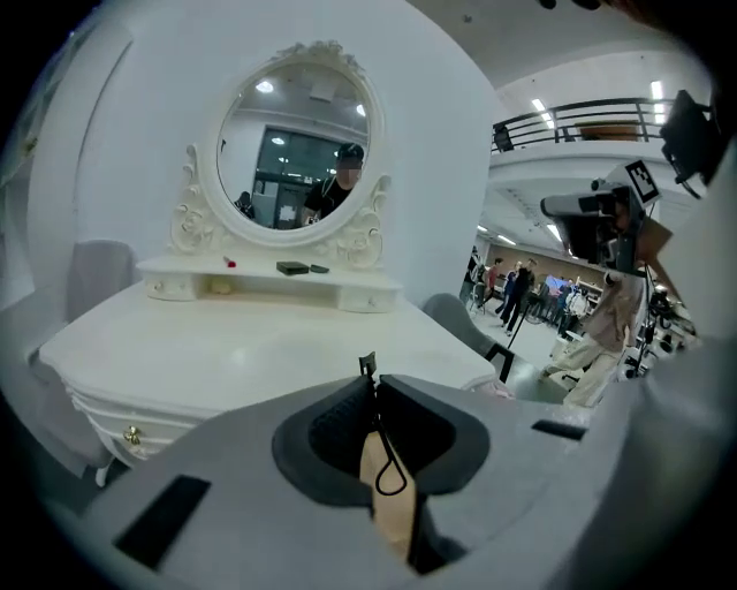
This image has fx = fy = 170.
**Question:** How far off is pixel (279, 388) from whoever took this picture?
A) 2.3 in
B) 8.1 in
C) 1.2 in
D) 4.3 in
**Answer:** B

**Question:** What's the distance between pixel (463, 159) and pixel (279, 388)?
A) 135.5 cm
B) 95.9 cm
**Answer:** B

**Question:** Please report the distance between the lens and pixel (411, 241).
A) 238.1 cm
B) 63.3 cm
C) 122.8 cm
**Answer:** B

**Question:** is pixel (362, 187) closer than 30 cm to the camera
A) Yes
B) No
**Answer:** B

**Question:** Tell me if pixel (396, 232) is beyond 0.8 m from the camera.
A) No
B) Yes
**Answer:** A

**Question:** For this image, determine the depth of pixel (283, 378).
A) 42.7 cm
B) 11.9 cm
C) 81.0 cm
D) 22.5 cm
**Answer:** D

